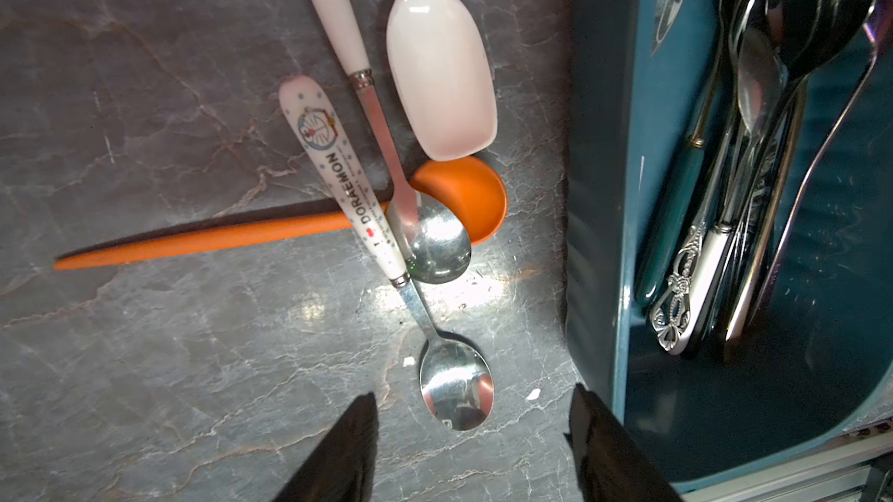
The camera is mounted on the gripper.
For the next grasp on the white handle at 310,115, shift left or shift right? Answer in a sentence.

For alignment with the white handle at 310,115, the direction of travel is left.

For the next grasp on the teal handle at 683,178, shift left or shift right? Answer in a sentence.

For alignment with the teal handle at 683,178, the direction of travel is right.

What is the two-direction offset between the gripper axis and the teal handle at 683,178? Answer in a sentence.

To line the gripper up with the teal handle at 683,178 in its own frame, it should move 10.7 cm to the right and 2.1 cm up.

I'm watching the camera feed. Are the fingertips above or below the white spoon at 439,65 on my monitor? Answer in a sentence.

In the photo, the fingertips are below the white spoon at 439,65.

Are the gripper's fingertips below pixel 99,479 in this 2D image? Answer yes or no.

No.

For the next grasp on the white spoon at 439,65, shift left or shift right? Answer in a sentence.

For alignment with the white spoon at 439,65, the direction of travel is left.

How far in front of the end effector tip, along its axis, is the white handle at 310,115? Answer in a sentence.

Along where the gripper points, the separation between its tips and the white handle at 310,115 is 6.0 cm.

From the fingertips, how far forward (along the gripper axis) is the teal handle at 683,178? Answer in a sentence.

Moving straight along its axis, the tool tip reaches the level of the teal handle at 683,178 after 10.7 cm.

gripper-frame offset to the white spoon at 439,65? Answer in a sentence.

The TCP reaches the white spoon at 439,65 after a tool-frame translation of 1.4 cm to the left, 7.4 cm up and 8.7 cm forward.

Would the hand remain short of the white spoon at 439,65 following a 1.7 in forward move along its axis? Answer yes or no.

yes

